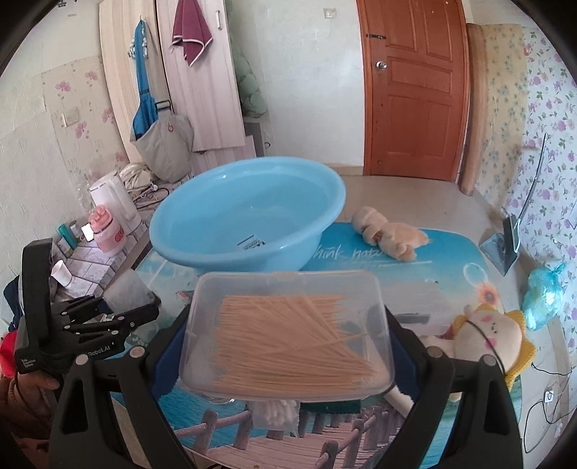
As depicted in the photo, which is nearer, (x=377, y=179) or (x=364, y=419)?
(x=364, y=419)

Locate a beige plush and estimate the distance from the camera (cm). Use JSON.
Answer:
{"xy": [390, 235], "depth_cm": 26.1}

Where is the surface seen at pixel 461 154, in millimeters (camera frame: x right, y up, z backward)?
(1444, 735, -1276)

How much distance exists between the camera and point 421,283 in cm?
20.7

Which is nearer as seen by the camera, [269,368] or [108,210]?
[269,368]

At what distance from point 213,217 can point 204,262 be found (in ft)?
0.631

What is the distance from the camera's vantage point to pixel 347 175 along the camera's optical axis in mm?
1633

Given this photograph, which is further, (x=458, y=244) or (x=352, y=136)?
(x=352, y=136)

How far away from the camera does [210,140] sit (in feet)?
2.860

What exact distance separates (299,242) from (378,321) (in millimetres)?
111

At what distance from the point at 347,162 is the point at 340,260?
1.502m

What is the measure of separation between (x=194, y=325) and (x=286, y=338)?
0.142 ft

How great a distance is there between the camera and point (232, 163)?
36.2 cm

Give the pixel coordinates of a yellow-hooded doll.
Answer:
[490, 335]

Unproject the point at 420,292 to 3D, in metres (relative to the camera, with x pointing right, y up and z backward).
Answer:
(0.139, -0.050, -0.194)

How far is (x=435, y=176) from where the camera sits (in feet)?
4.864

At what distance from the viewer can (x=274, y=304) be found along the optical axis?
99 mm

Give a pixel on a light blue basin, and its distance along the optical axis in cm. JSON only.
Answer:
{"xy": [216, 216], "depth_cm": 35.9}

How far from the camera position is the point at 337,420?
143 millimetres

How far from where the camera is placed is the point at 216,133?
2.767 feet
